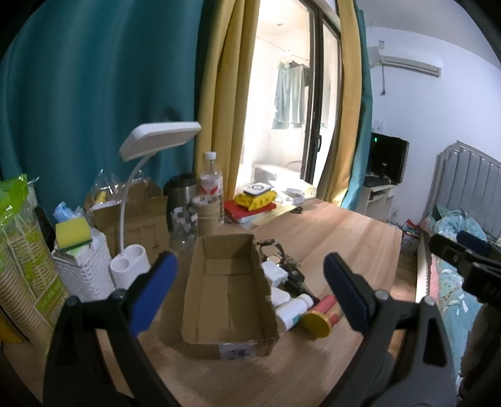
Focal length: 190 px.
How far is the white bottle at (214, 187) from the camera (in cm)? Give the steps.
Real size ≈ 6.2 cm
Opposite edges: (201, 188), (223, 187)
Size in pixels = √((223 - 201)² + (188 - 187)²) = 22 px
Depth = focal length × real size / size in pixels = 190 × 6.2 / 22 = 53.5 cm
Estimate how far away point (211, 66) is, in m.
0.417
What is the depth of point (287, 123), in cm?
188.6
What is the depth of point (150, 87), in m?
0.360
